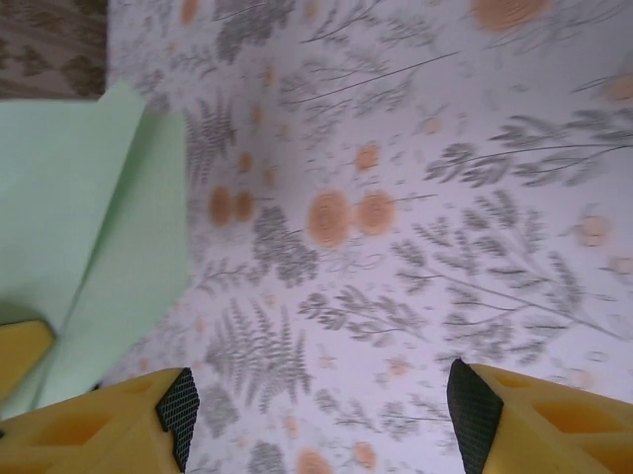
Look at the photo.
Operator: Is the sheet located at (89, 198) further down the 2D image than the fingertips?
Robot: no
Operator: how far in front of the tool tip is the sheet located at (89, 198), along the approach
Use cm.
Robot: 12.0 cm
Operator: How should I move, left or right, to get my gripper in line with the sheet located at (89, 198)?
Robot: left
